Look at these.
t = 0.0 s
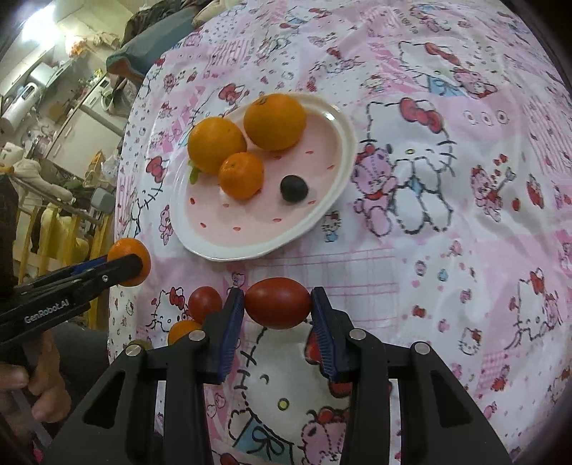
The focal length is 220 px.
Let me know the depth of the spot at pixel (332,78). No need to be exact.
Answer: around 21 cm
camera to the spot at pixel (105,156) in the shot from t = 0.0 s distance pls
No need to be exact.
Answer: around 151 cm
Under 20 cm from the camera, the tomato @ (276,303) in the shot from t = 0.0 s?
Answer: yes
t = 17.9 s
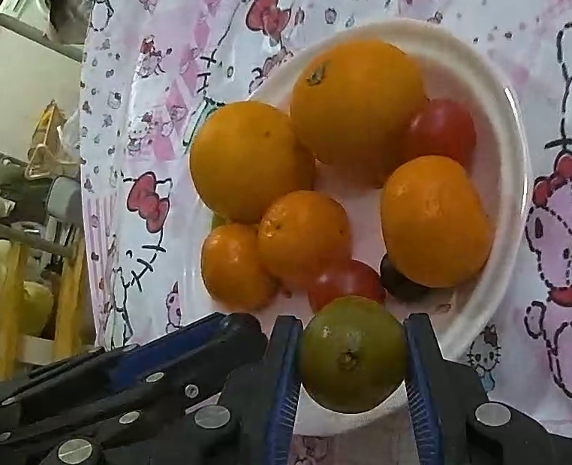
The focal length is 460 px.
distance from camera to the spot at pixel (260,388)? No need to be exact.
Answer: around 9 cm
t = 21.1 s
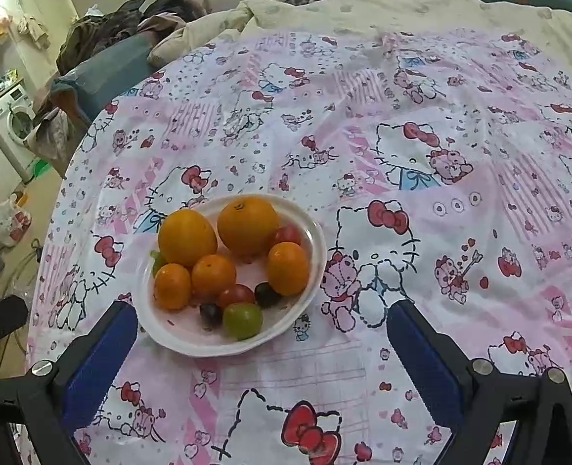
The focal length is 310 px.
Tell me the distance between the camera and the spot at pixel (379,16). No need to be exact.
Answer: around 84 cm
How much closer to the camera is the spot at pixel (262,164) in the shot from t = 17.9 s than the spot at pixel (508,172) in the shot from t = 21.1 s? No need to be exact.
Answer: 6 cm
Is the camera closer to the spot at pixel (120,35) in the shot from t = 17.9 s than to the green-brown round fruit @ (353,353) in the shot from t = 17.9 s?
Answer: no
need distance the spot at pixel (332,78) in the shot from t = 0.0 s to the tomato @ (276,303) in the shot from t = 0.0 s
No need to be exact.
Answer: around 26 cm
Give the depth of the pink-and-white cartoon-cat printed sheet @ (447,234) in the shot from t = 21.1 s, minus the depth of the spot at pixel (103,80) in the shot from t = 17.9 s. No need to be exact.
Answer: -18 cm
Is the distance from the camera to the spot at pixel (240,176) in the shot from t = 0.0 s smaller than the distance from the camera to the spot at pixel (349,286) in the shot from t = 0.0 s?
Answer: no
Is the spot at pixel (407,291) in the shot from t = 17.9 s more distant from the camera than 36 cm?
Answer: no
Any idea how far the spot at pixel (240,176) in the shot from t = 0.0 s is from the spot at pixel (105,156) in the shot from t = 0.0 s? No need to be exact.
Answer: around 220 cm
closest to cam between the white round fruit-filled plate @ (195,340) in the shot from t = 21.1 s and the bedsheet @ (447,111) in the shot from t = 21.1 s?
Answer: the white round fruit-filled plate
